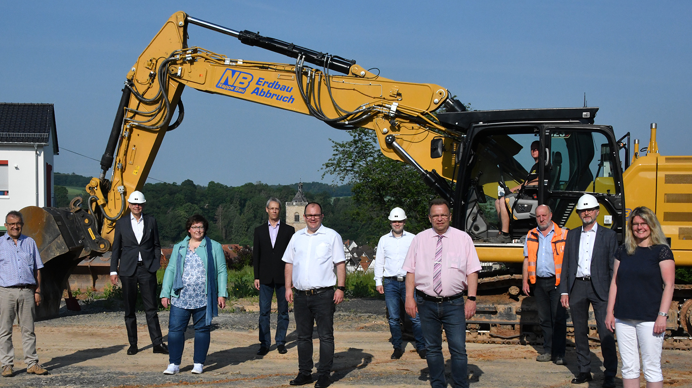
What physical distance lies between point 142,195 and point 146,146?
8.10 feet

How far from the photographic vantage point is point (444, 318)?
6228 millimetres

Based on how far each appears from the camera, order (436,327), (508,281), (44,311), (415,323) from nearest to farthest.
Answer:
(436,327) < (415,323) < (508,281) < (44,311)

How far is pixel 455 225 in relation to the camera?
9242mm

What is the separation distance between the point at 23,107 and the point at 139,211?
2162 centimetres

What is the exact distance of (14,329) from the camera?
34.4 feet

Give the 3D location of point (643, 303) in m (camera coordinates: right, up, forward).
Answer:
(2.32, -0.85, 5.45)

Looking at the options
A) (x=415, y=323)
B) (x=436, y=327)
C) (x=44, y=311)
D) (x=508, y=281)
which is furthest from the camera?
(x=44, y=311)

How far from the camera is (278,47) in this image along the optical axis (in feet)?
34.7

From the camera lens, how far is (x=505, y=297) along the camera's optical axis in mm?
10060

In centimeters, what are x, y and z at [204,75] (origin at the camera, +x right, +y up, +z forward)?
(-223, 185, 1085)

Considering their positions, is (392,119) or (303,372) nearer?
(303,372)

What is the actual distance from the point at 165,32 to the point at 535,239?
6610mm

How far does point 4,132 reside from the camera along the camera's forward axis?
990 inches

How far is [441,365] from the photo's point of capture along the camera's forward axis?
6.31 metres

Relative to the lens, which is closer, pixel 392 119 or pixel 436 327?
pixel 436 327

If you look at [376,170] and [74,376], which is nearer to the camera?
[74,376]

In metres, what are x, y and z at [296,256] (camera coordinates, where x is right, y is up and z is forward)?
(-0.51, -0.64, 7.05)

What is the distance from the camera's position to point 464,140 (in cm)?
932

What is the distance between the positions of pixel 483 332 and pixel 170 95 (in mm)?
6095

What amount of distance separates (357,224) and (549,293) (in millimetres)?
11239

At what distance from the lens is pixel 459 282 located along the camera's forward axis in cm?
617

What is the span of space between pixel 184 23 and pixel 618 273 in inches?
310
